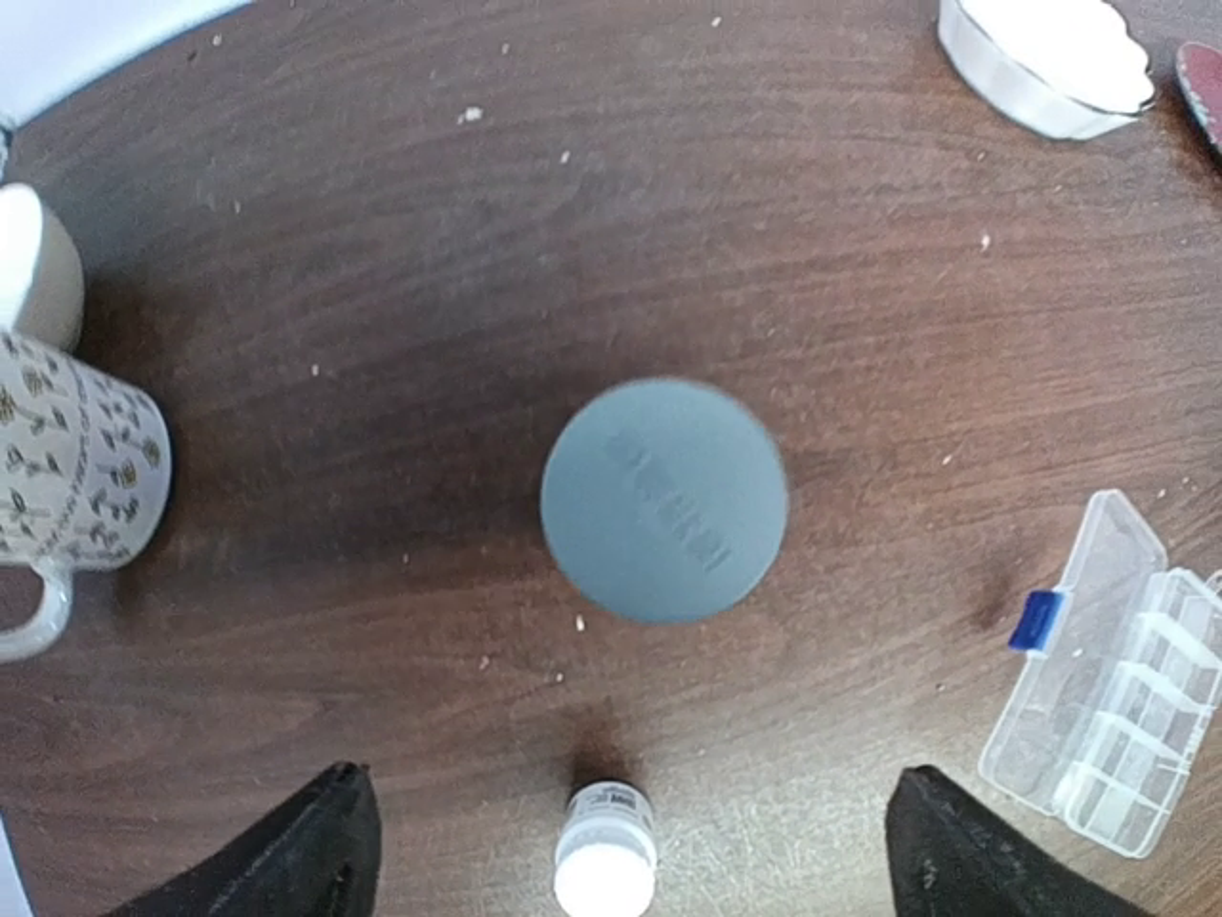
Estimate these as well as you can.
(1) Can you estimate how wide the grey cap actually is? Give it in cm. Reply in plain English.
Solution: Something like 5.1 centimetres.
(2) Tell me which of the grey cap and the small white bottle sits nearer to the lens. Reply in plain English.
Solution: Closer: the grey cap
(3) Based on this photo, what's the distance between the grey cap at 663,505 and the small white bottle at 604,851? Give it in cm. Reply in plain English.
Solution: Estimated: 11.0 centimetres.
